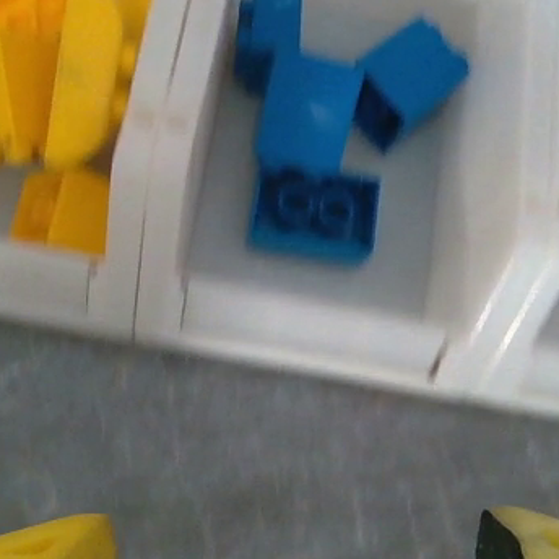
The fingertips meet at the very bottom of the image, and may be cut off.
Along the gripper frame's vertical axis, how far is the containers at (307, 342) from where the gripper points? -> down: 3.4 cm
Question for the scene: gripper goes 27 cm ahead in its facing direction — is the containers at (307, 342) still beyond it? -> no
